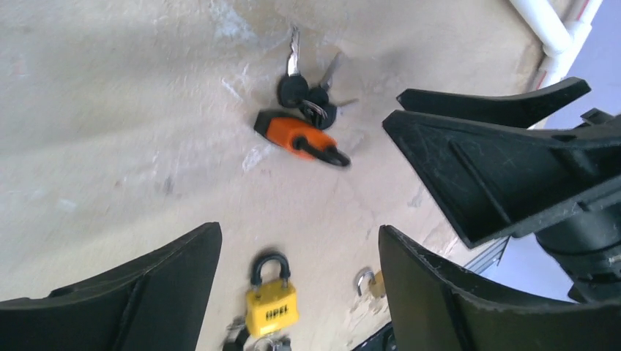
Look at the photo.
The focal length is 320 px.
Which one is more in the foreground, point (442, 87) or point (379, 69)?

point (379, 69)

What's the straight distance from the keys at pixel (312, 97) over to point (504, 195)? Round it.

approx. 14 centimeters

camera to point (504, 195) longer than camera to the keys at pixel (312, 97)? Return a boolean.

false

